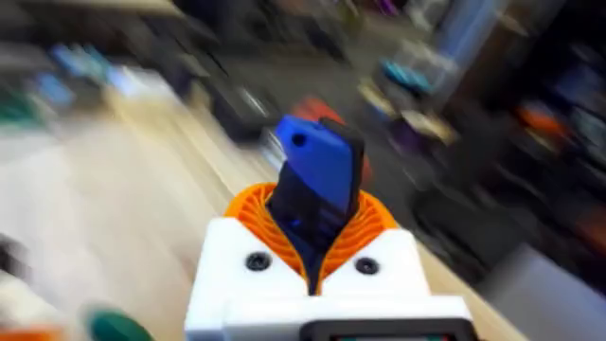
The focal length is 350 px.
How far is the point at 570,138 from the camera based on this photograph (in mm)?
2565

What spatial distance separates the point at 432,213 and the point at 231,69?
2781mm

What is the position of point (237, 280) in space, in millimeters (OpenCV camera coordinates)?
(-22, 37, 110)

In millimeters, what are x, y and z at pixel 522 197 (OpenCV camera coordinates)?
(1096, 164, 1762)

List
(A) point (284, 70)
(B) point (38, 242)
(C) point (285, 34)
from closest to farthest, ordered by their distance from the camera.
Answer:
(B) point (38, 242) → (A) point (284, 70) → (C) point (285, 34)

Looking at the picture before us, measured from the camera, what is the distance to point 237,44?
4.370 metres

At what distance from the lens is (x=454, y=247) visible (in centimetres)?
149.7

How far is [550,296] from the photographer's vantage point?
1273 mm

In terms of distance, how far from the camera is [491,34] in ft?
10.408

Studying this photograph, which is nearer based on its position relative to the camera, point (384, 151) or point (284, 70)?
point (384, 151)

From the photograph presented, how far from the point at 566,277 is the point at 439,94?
247.4cm

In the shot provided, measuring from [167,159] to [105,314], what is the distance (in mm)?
341

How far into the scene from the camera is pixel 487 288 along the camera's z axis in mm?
1413

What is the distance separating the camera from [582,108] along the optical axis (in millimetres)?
2771

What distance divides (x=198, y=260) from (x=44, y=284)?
17.5 centimetres

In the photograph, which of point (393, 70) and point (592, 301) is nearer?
point (592, 301)

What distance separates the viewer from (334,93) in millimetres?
3941

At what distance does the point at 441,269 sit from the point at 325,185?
57.4 cm

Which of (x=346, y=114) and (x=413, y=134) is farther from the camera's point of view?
(x=346, y=114)

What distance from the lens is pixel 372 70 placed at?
5.252m

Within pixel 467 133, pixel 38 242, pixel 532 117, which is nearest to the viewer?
pixel 38 242

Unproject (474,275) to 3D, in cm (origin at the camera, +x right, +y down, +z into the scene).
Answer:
(69.6, 45.6, 143.5)

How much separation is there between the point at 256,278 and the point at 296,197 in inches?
2.02
